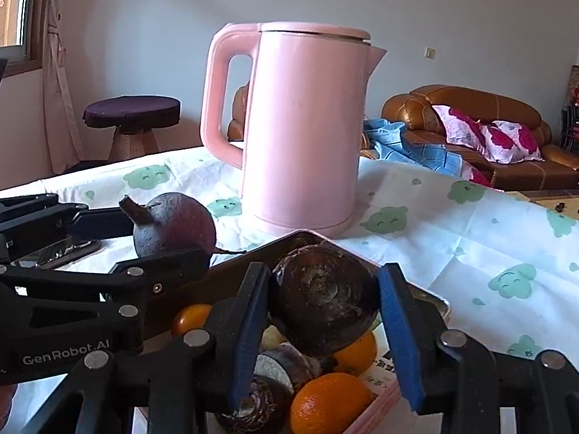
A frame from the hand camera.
**The dark brown fruit at (322,294): how wide?
1. 37 mm
2. 17 mm**
1.

